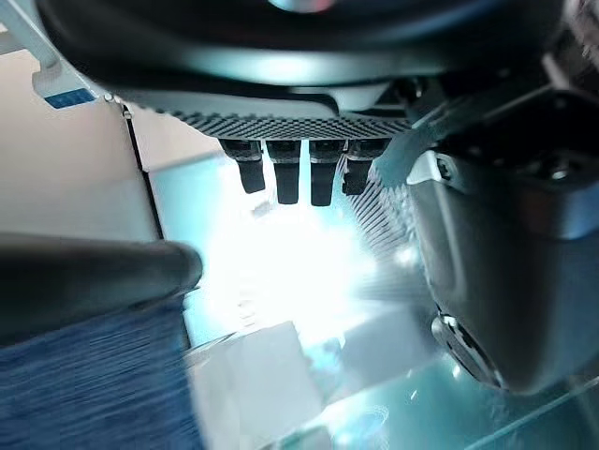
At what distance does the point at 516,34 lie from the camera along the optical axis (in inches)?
1.79

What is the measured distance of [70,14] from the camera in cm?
4.6

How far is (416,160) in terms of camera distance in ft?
0.21

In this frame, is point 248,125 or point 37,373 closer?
point 248,125

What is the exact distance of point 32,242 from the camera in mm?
107

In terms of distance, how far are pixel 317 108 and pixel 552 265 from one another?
54 millimetres

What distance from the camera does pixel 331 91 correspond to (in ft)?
0.18

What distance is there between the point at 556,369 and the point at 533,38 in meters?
0.06

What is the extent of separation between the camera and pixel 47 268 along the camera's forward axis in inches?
4.11

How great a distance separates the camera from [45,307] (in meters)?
0.10

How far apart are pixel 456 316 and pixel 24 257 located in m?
0.14

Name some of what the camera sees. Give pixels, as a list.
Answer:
- handle [85,276]

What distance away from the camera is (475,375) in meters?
0.08

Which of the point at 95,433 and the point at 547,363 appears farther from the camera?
the point at 95,433

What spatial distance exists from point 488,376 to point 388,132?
0.225ft

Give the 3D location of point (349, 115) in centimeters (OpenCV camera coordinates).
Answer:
(0.8, -2.7, 6.5)

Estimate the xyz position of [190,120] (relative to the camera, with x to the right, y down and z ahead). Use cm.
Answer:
(-3.0, -2.8, 7.0)

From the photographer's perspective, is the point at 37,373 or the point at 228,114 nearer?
the point at 228,114
